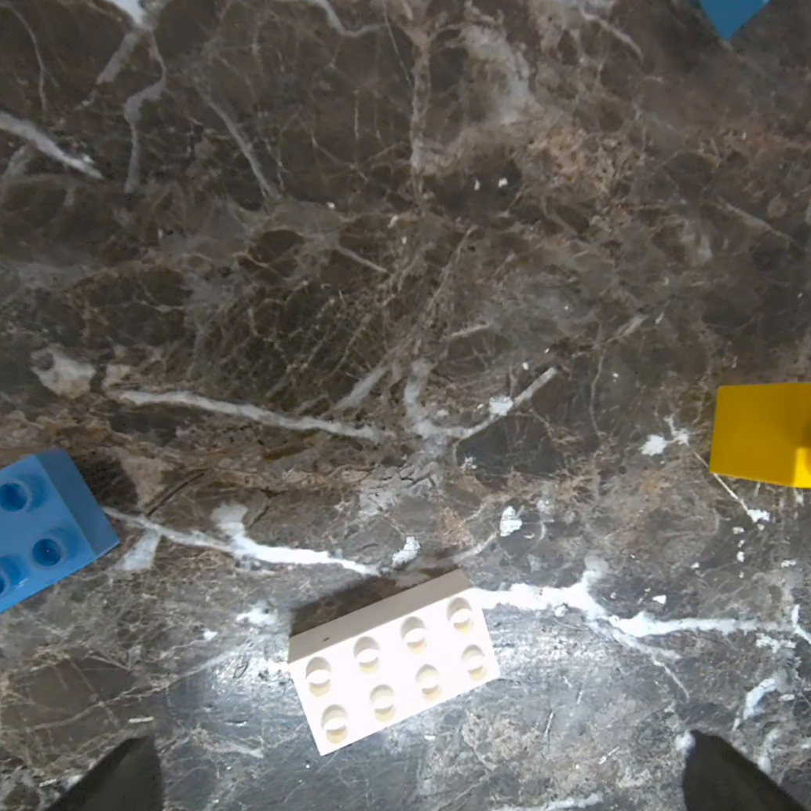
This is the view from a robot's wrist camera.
Input: For an observer opposite the camera and looking at it, does the white lego brick at pixel (407, 652) appear to the right of the blue brick at pixel (15, 531)?
Output: No
Input: If you crop this photo from the bottom edge upward, is the yellow brick at pixel (768, 420) the last of the two to be cut away, compared with the white lego brick at pixel (407, 652)?
Output: Yes
Input: With image rows numbered from the top starting at zero, is the row number of the yellow brick at pixel (768, 420) larger than that of the white lego brick at pixel (407, 652)?
Output: No
Input: If the blue brick at pixel (15, 531) gets towed away from the middle of the image, which side goes last, left or right?
Output: Right
